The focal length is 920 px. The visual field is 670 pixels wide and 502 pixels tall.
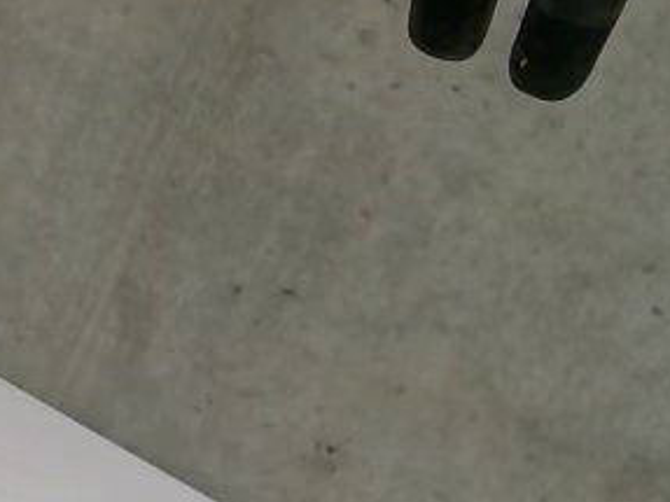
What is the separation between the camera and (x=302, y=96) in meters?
0.673

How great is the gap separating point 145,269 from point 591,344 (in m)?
0.319

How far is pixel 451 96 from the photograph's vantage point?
0.656m

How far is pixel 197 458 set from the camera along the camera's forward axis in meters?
0.691

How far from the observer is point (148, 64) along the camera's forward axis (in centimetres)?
69.3

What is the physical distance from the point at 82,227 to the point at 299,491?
10.31 inches

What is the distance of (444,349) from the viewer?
0.659 meters

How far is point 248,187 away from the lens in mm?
682

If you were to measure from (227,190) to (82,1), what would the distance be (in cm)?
18.8

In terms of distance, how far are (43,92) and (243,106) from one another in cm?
16.6

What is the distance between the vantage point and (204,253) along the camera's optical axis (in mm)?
688

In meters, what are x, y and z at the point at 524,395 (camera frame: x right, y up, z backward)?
(0.125, -0.099, -0.651)

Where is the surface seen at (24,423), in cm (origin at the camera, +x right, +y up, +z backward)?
(-22.9, -12.8, -65.1)

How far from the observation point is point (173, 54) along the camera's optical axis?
0.690m

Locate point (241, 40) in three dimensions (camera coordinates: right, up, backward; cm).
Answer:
(-6.9, 15.3, -68.0)

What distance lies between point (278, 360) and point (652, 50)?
0.319m

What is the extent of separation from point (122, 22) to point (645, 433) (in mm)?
470

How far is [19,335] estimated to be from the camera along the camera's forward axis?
715 millimetres
